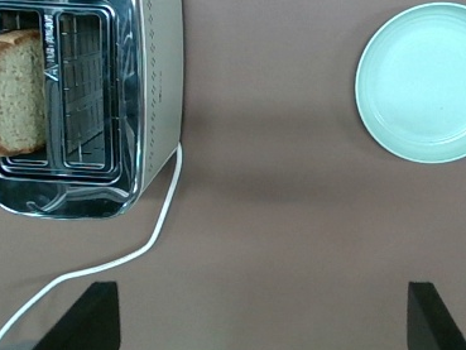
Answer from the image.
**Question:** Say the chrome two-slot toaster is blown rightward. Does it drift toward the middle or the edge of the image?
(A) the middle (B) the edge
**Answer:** A

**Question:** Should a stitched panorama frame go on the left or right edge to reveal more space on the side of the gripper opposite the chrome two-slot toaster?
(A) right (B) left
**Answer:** A

